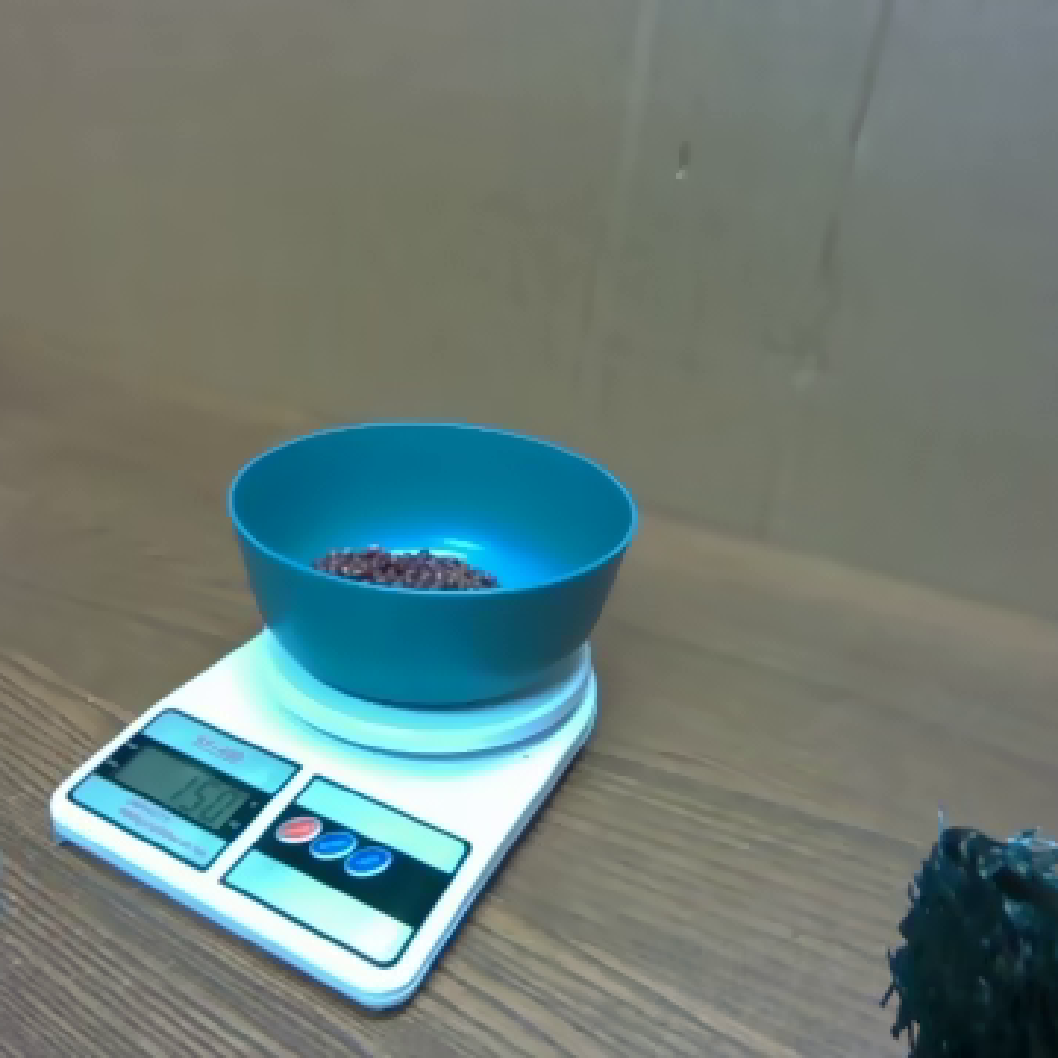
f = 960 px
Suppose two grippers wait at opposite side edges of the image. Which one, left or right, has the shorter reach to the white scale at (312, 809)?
Left

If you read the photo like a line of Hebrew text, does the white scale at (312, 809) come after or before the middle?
After

